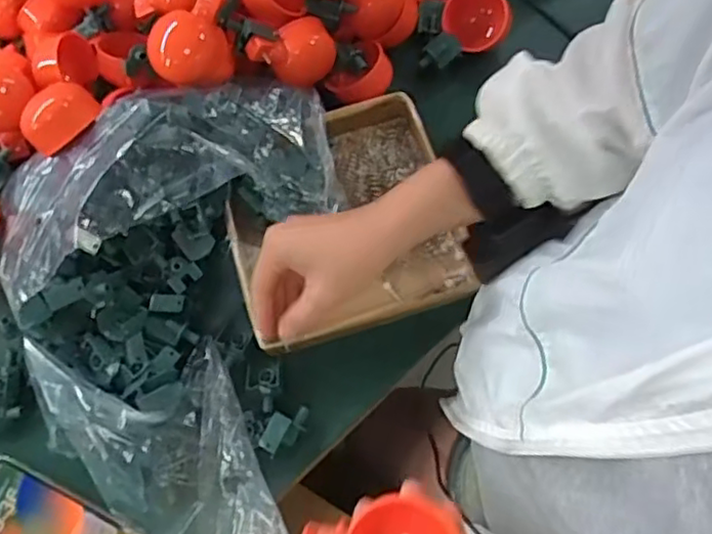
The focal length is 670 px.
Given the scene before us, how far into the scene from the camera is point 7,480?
1.798 ft

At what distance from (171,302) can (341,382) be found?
160mm

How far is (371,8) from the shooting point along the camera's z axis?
59.0cm

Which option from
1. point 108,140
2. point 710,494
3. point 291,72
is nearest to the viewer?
point 710,494

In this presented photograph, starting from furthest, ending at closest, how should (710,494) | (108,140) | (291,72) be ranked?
(291,72), (108,140), (710,494)

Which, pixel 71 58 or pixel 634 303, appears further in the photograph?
pixel 71 58

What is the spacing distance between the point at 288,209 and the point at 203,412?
0.579ft

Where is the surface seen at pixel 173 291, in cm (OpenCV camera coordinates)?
(-15.8, 1.9, 57.2)

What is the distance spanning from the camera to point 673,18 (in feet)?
1.021

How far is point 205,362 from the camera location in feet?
1.837

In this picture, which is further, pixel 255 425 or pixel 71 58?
pixel 71 58

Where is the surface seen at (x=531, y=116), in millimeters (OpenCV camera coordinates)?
(106, -94, 403)

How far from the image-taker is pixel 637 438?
0.974ft

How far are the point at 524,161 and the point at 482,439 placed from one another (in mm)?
194

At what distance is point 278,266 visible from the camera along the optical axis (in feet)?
1.474

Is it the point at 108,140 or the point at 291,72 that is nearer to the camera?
the point at 108,140

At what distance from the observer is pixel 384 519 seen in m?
0.376

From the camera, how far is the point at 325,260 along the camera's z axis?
16.92 inches

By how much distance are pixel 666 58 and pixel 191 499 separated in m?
0.447

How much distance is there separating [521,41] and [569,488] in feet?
1.441

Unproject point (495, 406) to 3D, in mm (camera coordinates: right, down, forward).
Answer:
(89, 88, 449)

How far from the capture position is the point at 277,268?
0.451 metres

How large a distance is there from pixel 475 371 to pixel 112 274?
307mm
